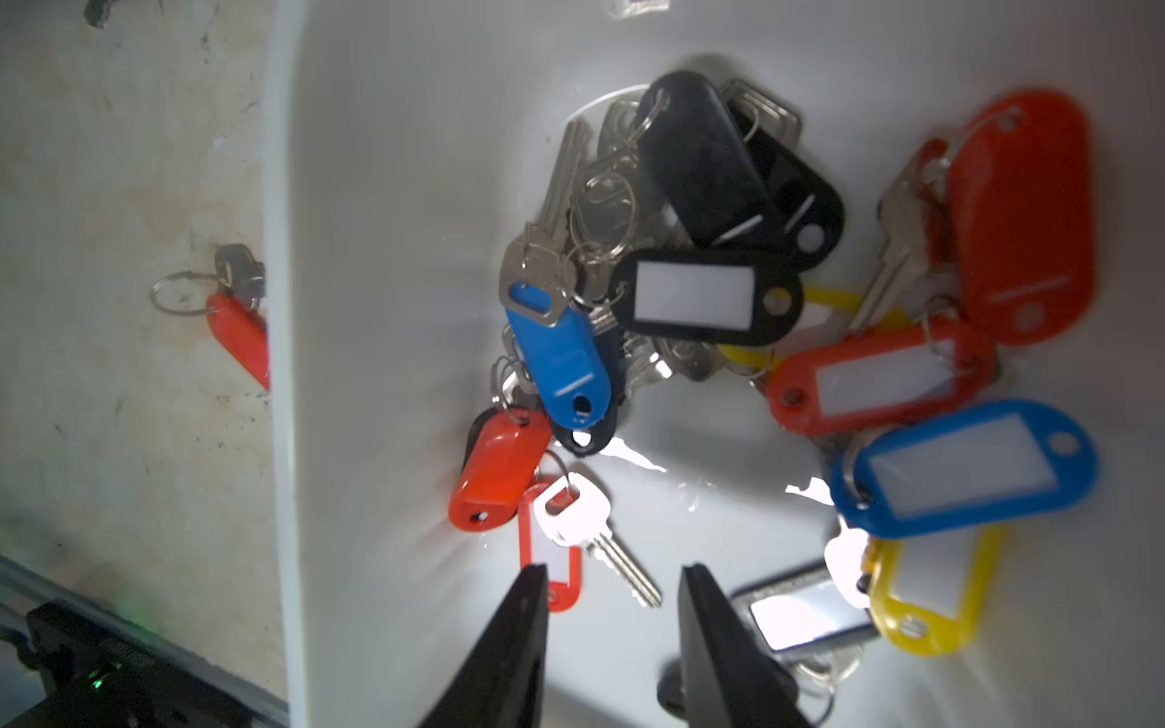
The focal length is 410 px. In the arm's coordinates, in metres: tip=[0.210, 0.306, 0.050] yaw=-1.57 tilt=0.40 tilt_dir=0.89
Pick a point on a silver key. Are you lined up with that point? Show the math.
Silver key: pixel (576, 526)
Where the gripper would land: (634, 499)
Error right in the picture: about -0.019 m
Error up in the picture: about -0.013 m
Picture right, in the arm's axes = (cos(yaw), sin(yaw)) = (cos(-1.57), sin(-1.57)) = (0.001, -1.000)
Picture up, in the arm's axes = (-sin(yaw), cos(yaw)) = (1.000, 0.001)
Move = error right * picture right + error up * picture up = -0.019 * (0.001, -1.000) + (-0.013) * (1.000, 0.001) = (-0.013, 0.019) m
Target = tip + move = (0.210, 0.306) + (-0.013, 0.019) = (0.197, 0.325) m
Distance to move = sqrt((-0.013)^2 + 0.019^2) = 0.023 m
Lined up (within 0.02 m)? 0.023 >= 0.02, so no
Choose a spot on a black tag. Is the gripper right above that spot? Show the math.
Black tag: pixel (718, 296)
Where the gripper would land: (634, 499)
Error right in the picture: about 0.022 m
Error up in the picture: about 0.062 m
Picture right, in the arm's axes = (cos(yaw), sin(yaw)) = (cos(-1.57), sin(-1.57)) = (0.001, -1.000)
Picture up, in the arm's axes = (-sin(yaw), cos(yaw)) = (1.000, 0.001)
Move = error right * picture right + error up * picture up = 0.022 * (0.001, -1.000) + 0.062 * (1.000, 0.001) = (0.062, -0.022) m
Target = tip + move = (0.210, 0.306) + (0.062, -0.022) = (0.272, 0.284) m
Distance to move = sqrt(0.062^2 + (-0.022)^2) = 0.066 m
Lined up (within 0.02 m)? 0.066 >= 0.02, so no
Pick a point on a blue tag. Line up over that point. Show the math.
Blue tag: pixel (568, 372)
Where the gripper would land: (634, 499)
Error right in the picture: about -0.018 m
Error up in the picture: about 0.040 m
Picture right, in the arm's axes = (cos(yaw), sin(yaw)) = (cos(-1.57), sin(-1.57)) = (0.001, -1.000)
Picture up, in the arm's axes = (-sin(yaw), cos(yaw)) = (1.000, 0.001)
Move = error right * picture right + error up * picture up = -0.018 * (0.001, -1.000) + 0.040 * (1.000, 0.001) = (0.040, 0.018) m
Target = tip + move = (0.210, 0.306) + (0.040, 0.018) = (0.250, 0.324) m
Distance to move = sqrt(0.040^2 + 0.018^2) = 0.044 m
Lined up already (within 0.02 m)? 0.044 >= 0.02, so no
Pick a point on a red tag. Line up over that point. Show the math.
Red tag: pixel (540, 549)
Where the gripper would land: (634, 499)
Error right in the picture: about -0.033 m
Error up in the picture: about -0.024 m
Picture right, in the arm's axes = (cos(yaw), sin(yaw)) = (cos(-1.57), sin(-1.57)) = (0.001, -1.000)
Picture up, in the arm's axes = (-sin(yaw), cos(yaw)) = (1.000, 0.001)
Move = error right * picture right + error up * picture up = -0.033 * (0.001, -1.000) + (-0.024) * (1.000, 0.001) = (-0.024, 0.033) m
Target = tip + move = (0.210, 0.306) + (-0.024, 0.033) = (0.186, 0.339) m
Distance to move = sqrt((-0.024)^2 + 0.033^2) = 0.041 m
Lined up already (within 0.02 m)? 0.041 >= 0.02, so no
